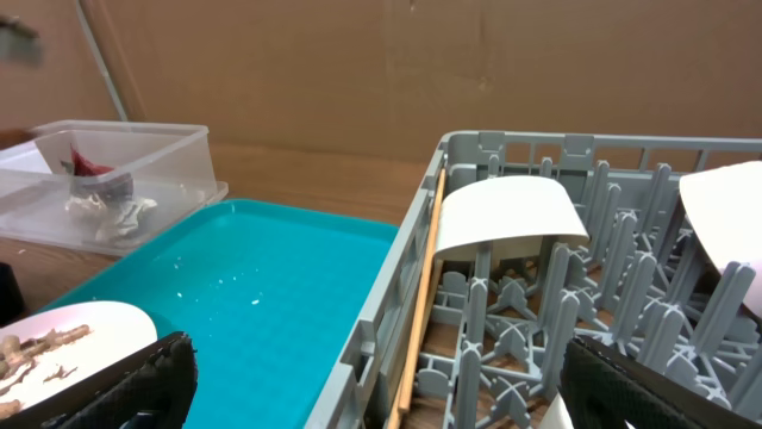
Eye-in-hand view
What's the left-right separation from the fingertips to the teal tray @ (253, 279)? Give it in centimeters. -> 13.1 cm to the left.
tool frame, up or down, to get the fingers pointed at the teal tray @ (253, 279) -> Down.
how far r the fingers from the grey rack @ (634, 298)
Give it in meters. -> 0.242 m.
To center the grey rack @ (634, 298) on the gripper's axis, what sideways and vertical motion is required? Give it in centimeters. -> 17.4 cm to the right / 9.0 cm down.
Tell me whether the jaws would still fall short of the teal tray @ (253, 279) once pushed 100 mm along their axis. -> Yep.
